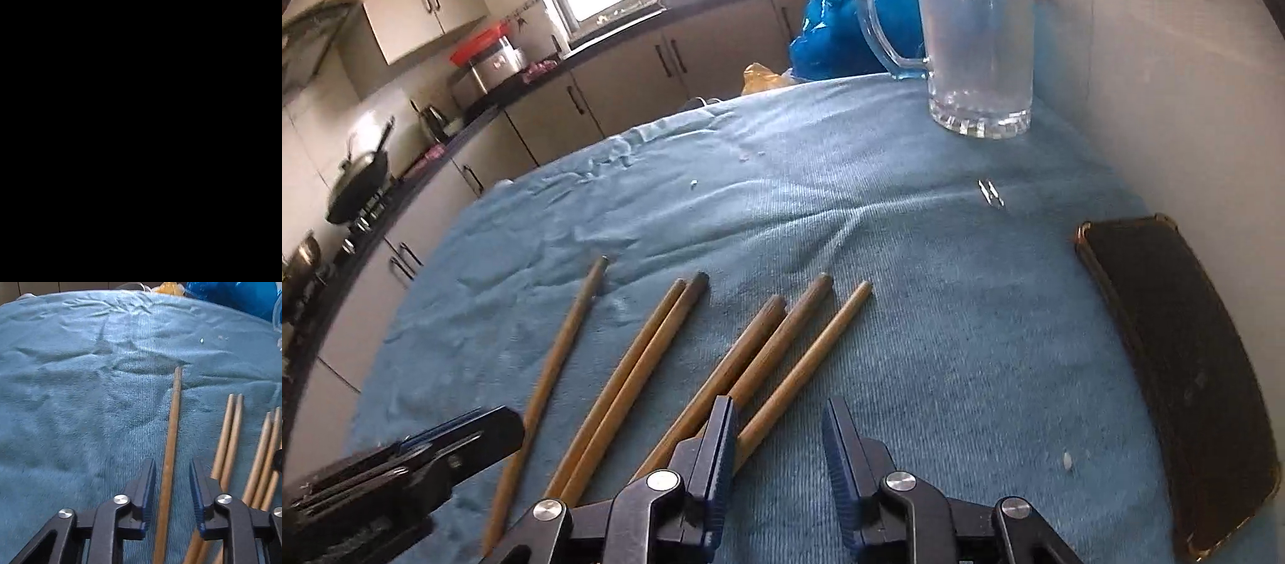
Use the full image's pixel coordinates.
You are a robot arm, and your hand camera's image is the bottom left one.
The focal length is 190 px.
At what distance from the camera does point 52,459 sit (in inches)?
5.33

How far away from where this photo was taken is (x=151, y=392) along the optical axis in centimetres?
17.3

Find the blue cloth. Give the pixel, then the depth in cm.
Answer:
(54, 395), 16.4 cm

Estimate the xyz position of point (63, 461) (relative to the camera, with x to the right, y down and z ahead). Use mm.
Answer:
(-62, 31, 136)

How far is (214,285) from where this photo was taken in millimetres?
421

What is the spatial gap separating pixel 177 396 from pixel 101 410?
0.072 m

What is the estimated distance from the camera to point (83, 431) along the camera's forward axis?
14.9 cm

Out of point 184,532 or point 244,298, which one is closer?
point 184,532

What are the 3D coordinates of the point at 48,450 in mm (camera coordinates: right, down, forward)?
(-77, 23, 138)

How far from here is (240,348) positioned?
229mm

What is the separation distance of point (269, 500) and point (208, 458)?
69 millimetres

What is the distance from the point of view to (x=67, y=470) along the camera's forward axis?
0.435 ft

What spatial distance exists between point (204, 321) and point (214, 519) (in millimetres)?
286

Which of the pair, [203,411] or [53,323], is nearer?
[203,411]

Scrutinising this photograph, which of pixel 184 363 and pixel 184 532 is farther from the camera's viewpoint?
pixel 184 363

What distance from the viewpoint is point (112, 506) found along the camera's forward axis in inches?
2.99

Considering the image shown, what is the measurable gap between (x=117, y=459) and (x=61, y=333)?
187 mm

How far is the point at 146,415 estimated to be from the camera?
0.161 metres
